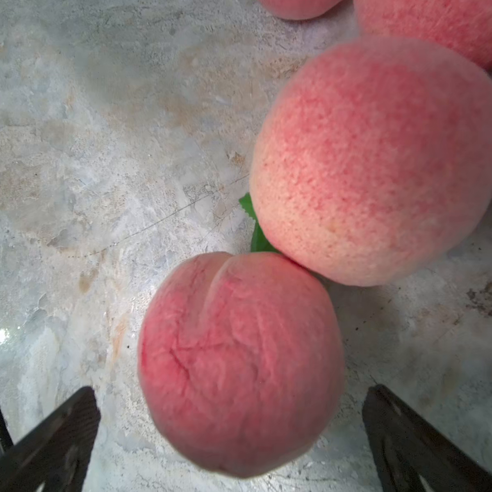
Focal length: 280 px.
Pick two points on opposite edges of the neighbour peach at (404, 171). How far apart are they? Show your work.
Real size: about 6.6 cm
Edge pixels: (273, 105), (484, 212)
Apparent size = sqrt((484 - 273)^2 + (212 - 105)^2) = 237 px
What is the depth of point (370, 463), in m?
0.119
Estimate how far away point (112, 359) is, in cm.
16.3
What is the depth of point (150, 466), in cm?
14.7
